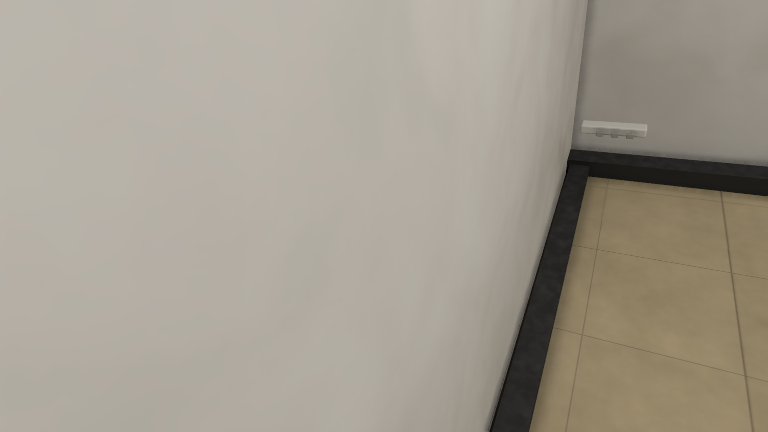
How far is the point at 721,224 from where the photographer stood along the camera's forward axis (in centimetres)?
183.8

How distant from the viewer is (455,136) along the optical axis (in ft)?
1.962

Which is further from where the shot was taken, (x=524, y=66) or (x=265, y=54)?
(x=524, y=66)

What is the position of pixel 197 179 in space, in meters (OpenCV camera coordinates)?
(-0.096, -0.019, 0.232)

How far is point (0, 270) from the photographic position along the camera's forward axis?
16.1cm

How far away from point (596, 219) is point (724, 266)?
0.483 m

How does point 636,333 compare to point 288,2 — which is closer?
point 288,2

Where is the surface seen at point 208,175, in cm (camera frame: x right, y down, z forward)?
(-9.3, -2.1, 23.8)

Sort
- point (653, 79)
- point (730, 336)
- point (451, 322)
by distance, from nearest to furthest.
point (451, 322) → point (730, 336) → point (653, 79)

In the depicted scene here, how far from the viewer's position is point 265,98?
267 mm

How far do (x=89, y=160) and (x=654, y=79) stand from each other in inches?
89.23

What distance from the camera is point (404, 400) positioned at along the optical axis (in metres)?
0.584

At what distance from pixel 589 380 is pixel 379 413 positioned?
3.708 ft

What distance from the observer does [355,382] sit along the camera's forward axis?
44.2 centimetres

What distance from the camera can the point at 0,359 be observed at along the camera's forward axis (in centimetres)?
16.5

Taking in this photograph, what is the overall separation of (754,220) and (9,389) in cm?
234.2

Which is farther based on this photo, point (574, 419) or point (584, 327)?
point (584, 327)

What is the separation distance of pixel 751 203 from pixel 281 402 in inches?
89.90

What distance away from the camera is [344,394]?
424mm

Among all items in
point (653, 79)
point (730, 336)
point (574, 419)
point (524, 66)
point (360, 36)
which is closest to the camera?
point (360, 36)

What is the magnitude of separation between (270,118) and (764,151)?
2.393 meters

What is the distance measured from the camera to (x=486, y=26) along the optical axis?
2.114 feet

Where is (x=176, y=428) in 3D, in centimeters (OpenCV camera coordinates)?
(-11.4, 11.7, 24.6)
